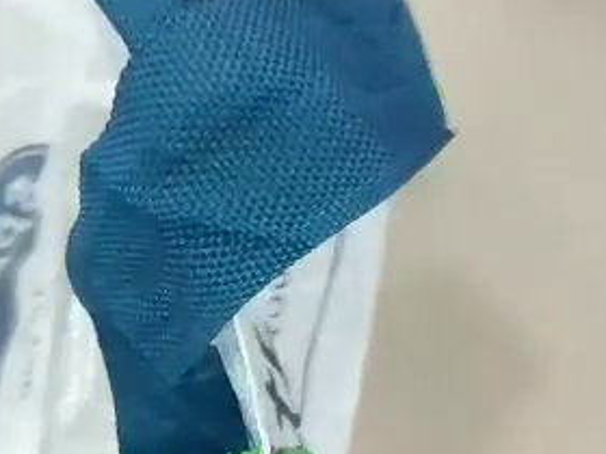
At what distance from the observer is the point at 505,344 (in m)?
0.320

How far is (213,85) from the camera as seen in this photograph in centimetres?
10.5

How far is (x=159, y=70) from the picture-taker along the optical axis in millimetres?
106

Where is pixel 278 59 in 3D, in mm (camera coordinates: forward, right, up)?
(106, -3, 23)

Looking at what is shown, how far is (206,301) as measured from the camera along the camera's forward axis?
116 mm

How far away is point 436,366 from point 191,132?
24.1 centimetres

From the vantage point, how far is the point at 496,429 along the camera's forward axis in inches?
12.47

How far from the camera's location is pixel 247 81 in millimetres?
106

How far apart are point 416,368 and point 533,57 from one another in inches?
5.66

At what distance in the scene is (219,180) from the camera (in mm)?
109

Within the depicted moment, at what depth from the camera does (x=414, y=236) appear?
13.13 inches

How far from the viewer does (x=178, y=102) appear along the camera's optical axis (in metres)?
0.106

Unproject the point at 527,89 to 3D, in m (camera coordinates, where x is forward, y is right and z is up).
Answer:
(0.329, 0.097, 0.060)

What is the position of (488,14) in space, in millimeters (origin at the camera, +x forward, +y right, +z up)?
(336, 83, 95)

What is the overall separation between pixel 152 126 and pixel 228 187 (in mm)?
14
